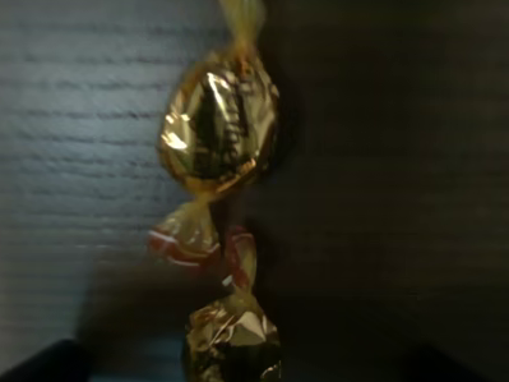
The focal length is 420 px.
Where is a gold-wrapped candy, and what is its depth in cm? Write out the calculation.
Pixel: (214, 146)
Edges: (169, 105), (273, 141)
Size in the image = sqrt((273 - 169)^2 + (141 - 105)^2) = 110 px
Physical size ≈ 1.9 cm
Distance from the camera = focal length * physical size / size in the image = 420 * 1.9 / 110 = 7.3 cm
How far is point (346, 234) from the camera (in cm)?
9.2
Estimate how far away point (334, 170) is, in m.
0.089
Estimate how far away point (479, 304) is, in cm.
9.6
